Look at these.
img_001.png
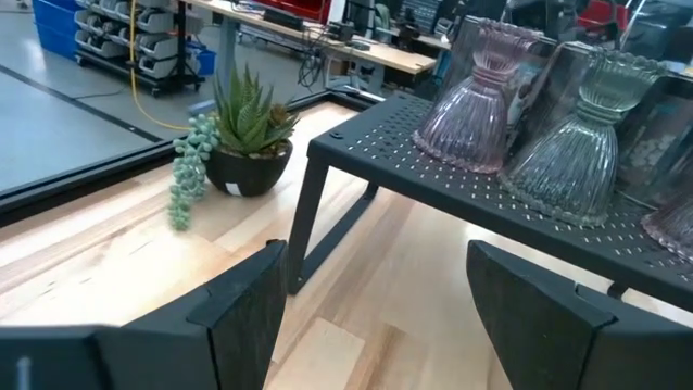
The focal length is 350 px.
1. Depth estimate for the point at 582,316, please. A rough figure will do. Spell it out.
Six centimetres.
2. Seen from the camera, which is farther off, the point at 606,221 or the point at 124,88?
The point at 124,88.
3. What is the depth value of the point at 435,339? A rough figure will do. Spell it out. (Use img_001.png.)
Twenty-eight centimetres.
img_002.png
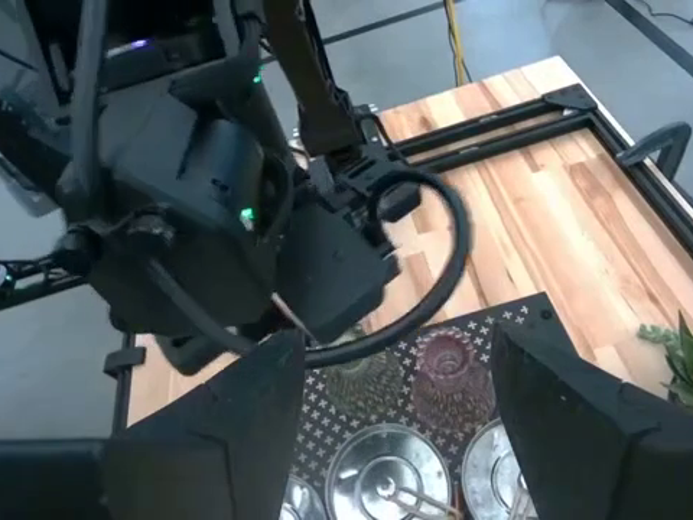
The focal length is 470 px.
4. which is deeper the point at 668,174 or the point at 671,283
The point at 668,174.
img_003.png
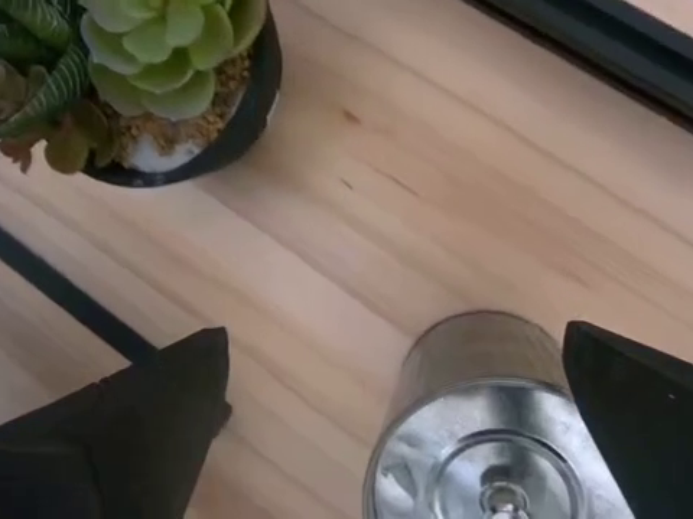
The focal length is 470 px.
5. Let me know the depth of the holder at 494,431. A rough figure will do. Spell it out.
Twelve centimetres.
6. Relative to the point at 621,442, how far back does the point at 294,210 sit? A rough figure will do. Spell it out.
Fourteen centimetres.
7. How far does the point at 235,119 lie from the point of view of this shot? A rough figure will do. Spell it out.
Seventeen centimetres.
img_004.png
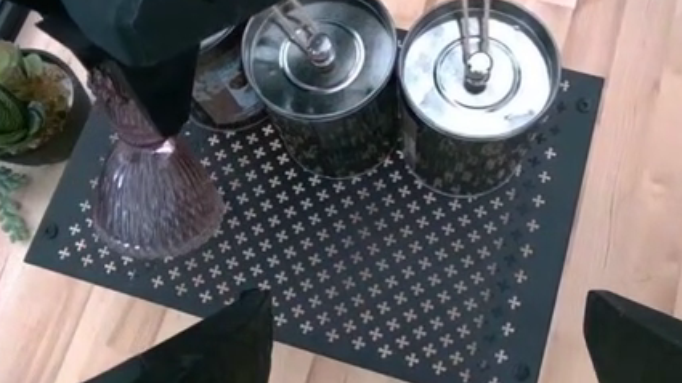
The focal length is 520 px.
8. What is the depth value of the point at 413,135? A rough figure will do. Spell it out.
Twenty-seven centimetres.
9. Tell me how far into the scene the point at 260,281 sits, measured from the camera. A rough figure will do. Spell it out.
Thirty-two centimetres.
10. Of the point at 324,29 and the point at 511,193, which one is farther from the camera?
The point at 511,193.
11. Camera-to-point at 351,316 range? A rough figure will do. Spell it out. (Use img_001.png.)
Twenty-eight centimetres.
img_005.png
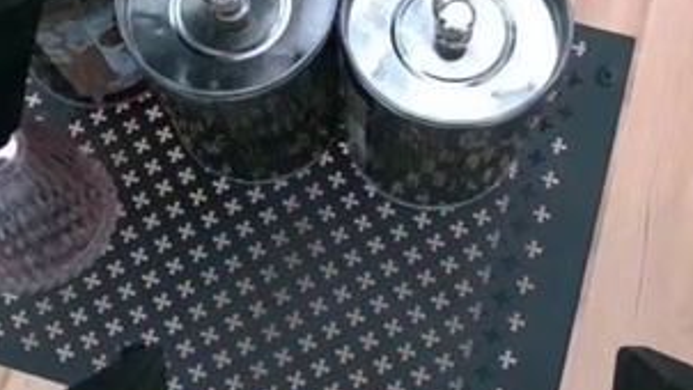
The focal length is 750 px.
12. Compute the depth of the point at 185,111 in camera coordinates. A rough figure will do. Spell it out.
Twenty-six centimetres.
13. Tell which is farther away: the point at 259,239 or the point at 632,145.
The point at 632,145.
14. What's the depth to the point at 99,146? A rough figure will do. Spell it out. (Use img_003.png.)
Seventeen centimetres.
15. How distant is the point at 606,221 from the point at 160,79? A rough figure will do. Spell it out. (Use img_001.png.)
Three hundred twenty-seven centimetres.
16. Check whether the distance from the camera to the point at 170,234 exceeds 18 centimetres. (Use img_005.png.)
Yes.
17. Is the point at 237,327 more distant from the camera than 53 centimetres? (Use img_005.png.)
No.
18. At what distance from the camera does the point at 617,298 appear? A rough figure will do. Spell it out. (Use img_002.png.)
Fifty-four centimetres.
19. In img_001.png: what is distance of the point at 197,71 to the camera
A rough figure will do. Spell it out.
Three hundred seventeen centimetres.
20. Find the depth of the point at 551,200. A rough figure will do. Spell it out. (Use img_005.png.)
Thirty-two centimetres.
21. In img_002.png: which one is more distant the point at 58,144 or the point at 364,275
The point at 58,144.
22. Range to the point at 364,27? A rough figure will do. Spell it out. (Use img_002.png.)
Two hundred eighty-four centimetres.
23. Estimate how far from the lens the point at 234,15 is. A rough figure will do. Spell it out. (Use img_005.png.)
Twenty-five centimetres.
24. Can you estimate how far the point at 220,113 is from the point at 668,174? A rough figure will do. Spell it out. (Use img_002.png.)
Sixty-eight centimetres.
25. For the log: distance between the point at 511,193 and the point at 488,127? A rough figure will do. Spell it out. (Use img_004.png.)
Nine centimetres.
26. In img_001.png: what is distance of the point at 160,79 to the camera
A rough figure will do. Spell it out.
Two hundred eighty-five centimetres.
